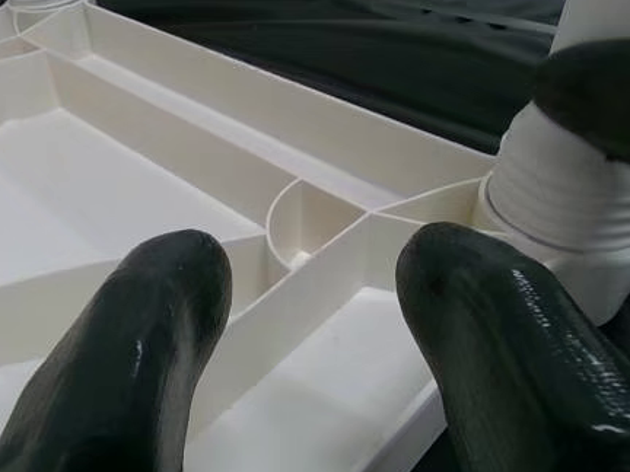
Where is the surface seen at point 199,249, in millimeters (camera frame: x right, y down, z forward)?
(-18, 2, 92)

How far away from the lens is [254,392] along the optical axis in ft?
0.544

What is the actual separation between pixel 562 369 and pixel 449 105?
27.3 cm

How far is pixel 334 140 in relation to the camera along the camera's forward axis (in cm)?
25.2

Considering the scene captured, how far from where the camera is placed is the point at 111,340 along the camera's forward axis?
0.063 meters

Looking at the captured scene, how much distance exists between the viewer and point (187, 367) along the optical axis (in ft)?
0.245

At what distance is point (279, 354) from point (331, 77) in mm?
216

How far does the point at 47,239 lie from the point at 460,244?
0.181 meters

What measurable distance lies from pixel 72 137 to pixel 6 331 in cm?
14.1

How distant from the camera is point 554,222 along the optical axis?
0.176 meters

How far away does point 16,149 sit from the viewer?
27.2 centimetres

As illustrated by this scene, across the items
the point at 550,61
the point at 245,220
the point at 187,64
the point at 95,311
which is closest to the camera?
the point at 95,311

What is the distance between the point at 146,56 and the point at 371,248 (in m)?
0.197

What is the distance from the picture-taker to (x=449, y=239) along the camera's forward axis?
0.091m

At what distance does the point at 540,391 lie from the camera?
0.208ft

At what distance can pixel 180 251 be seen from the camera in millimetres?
88

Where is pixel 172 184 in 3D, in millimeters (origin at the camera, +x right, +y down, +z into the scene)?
(-62, -22, 250)

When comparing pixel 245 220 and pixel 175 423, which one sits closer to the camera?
pixel 175 423

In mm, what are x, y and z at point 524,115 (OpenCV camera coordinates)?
(62, -36, 179)

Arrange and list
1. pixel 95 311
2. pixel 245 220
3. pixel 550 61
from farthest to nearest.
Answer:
pixel 245 220, pixel 550 61, pixel 95 311

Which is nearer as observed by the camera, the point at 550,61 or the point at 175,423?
the point at 175,423

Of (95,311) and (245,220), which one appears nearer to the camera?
(95,311)

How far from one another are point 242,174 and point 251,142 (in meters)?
0.048
